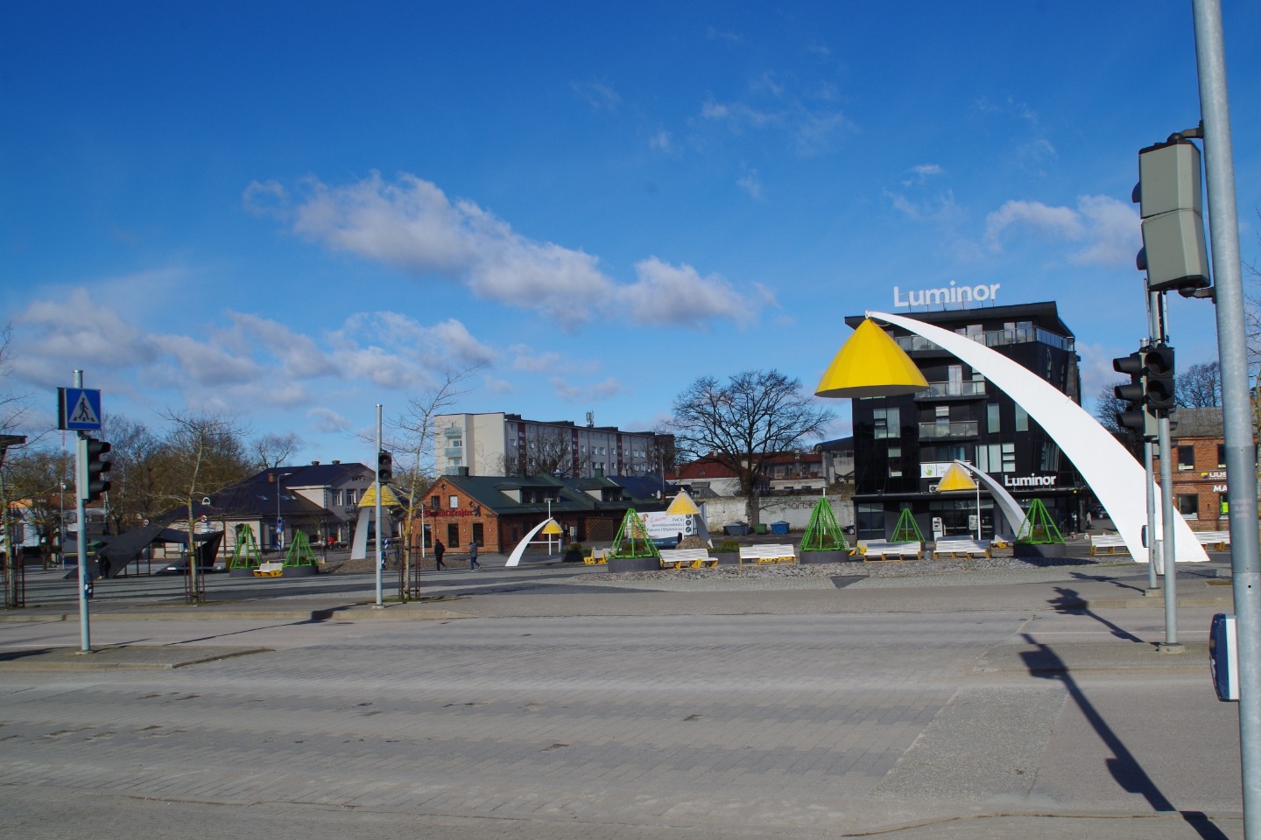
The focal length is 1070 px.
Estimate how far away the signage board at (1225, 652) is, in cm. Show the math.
Edge pixels: (1221, 613), (1225, 701)
Physical size ≈ 40.3 cm
Size in pixels = √((1225 − 1221)² + (701 − 613)²) = 88 px
Distance = focal length × physical size / size in pixels = 1070 × 40.3 / 88 = 490.0 cm
